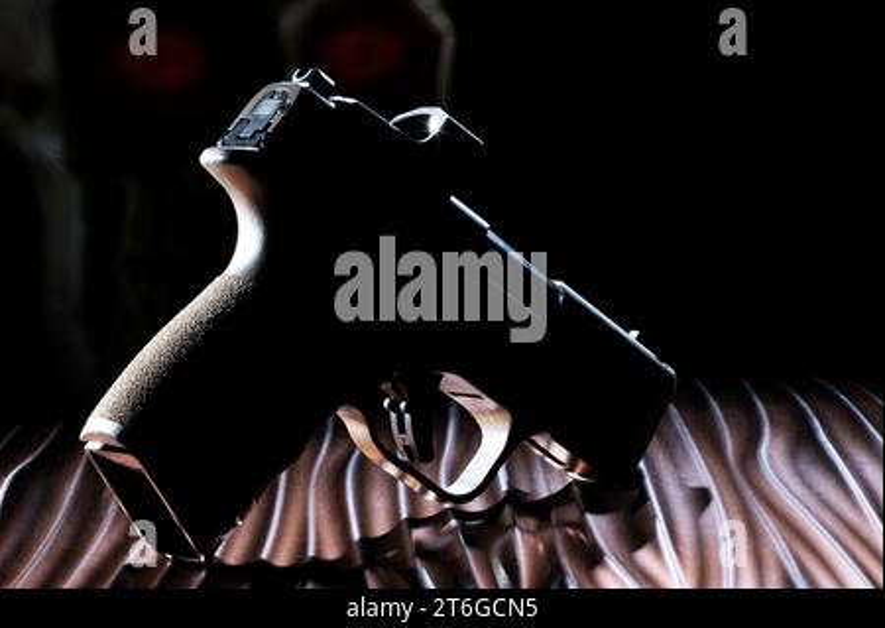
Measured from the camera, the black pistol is 45.3 cm away.
